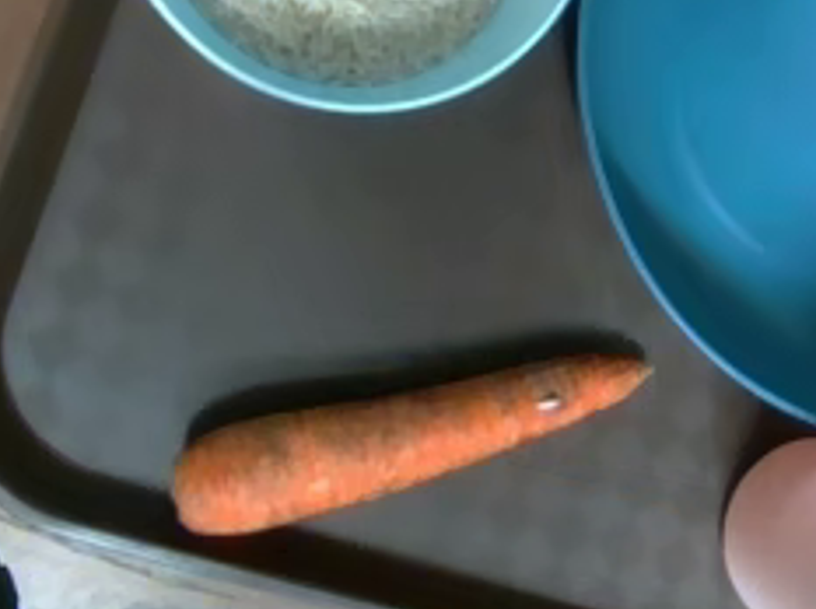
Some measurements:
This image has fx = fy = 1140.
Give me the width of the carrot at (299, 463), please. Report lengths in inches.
0.9 inches
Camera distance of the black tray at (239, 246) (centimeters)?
31.0 centimeters
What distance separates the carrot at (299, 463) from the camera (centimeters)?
28.4 centimeters
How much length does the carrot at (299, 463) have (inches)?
5.1 inches
